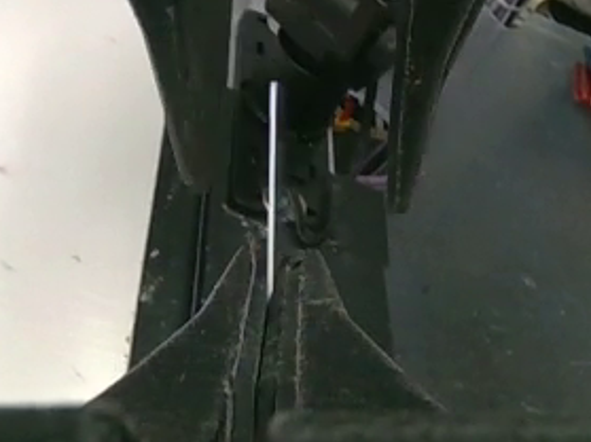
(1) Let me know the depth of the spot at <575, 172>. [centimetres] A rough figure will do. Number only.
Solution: 73
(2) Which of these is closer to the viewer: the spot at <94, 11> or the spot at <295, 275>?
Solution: spot at <295, 275>
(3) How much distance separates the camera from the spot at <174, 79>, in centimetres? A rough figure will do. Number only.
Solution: 15
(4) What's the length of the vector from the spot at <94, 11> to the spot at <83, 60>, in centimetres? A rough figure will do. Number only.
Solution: 5
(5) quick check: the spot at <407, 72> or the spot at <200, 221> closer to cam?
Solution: spot at <407, 72>
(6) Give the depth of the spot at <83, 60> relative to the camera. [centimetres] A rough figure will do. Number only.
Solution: 54
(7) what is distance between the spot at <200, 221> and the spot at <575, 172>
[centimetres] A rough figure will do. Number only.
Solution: 38
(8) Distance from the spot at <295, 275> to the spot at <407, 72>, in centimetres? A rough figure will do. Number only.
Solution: 4
